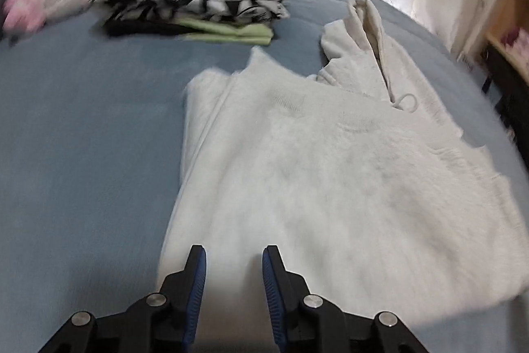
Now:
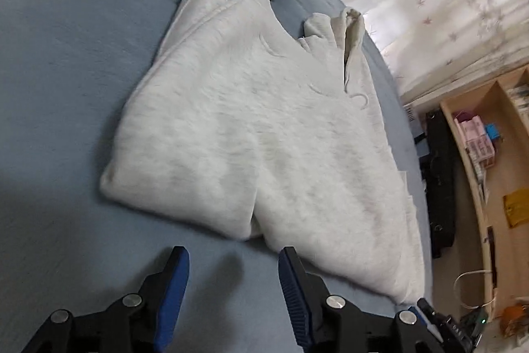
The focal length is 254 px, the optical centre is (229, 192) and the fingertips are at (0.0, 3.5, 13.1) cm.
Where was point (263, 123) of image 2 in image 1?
[300, 216]
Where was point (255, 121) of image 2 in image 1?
[291, 219]
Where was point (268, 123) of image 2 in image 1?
[306, 212]
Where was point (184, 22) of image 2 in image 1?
[191, 139]
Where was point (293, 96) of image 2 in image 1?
[329, 156]
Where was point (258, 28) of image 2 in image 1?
[262, 104]
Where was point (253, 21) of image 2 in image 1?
[252, 102]
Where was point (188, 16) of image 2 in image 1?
[192, 130]
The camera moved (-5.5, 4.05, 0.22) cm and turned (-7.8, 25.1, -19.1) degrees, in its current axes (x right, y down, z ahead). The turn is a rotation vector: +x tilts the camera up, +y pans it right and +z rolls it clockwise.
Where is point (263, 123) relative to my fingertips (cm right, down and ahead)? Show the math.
In image 1: (300, 216)
Lens distortion: small
With the camera's turn undone = (300, 216) rotated by (7.8, -25.1, 19.1) degrees = (183, 184)
Parallax in x = 183 − 263 = -80 px
Pixels from centre = 183 − 229 = -46 px
Depth = (focal length × move right − pixels from centre × move ahead) ÷ parallax = (254 × (-5.5) − (-46) × 0.22) ÷ (-80) = (-1397 − (-10.12)) ÷ (-80) = -1386.88 ÷ (-80) = 17.3 cm
Right of the camera ≈ 2.4 cm
Down from the camera ≈ -4.9 cm
Offset = (right, down, depth) − fingertips = (2.4, -4.9, 17.3) − (0.0, 3.5, 13.1) = (2.4, -8.4, 4.2) cm
If I closed now, would that point be between the fingertips? no
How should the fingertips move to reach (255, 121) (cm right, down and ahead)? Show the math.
In image 1: (291, 219)
Lens distortion: small
With the camera's turn undone = (291, 219) rotated by (7.8, -25.1, 19.1) degrees = (173, 184)
Parallax in x = 173 − 255 = -82 px
Pixels from centre = 173 − 229 = -56 px
Depth = (focal length × move right − pixels from centre × move ahead) ÷ parallax = (254 × (-5.5) − (-56) × 0.22) ÷ (-82) = (-1397 − (-12.32)) ÷ (-82) = -1384.68 ÷ (-82) = 16.9 cm
Right of the camera ≈ 1.7 cm
Down from the camera ≈ -4.9 cm
Offset = (right, down, depth) − fingertips = (1.7, -4.9, 16.9) − (0.0, 3.5, 13.1) = (1.7, -8.4, 3.8) cm
If I closed now, would that point be between the fingertips? no
